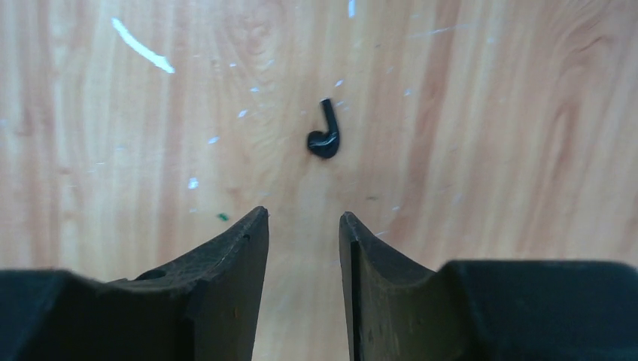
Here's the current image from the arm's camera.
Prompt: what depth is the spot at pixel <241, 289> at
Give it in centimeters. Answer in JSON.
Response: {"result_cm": 9}

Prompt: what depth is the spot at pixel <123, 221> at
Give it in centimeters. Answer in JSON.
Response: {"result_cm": 18}

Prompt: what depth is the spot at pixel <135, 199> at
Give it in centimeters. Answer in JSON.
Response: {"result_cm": 17}

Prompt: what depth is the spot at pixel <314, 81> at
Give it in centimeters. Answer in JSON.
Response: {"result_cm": 17}

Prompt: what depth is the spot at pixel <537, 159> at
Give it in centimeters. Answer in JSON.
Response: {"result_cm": 21}

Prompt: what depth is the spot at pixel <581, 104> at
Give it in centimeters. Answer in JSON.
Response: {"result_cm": 20}

